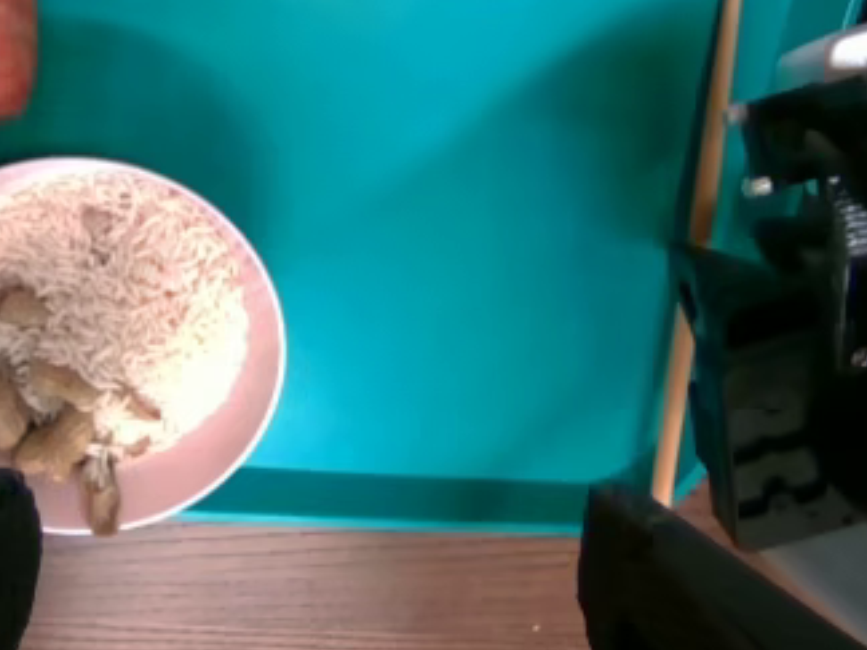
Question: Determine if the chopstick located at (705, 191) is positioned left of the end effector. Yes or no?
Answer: No

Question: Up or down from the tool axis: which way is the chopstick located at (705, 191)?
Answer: Down

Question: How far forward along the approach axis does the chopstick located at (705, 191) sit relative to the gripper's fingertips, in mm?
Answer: 211 millimetres

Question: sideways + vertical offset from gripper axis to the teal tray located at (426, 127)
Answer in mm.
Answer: 39 millimetres right and 33 millimetres down

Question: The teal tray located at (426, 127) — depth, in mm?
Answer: 296 millimetres

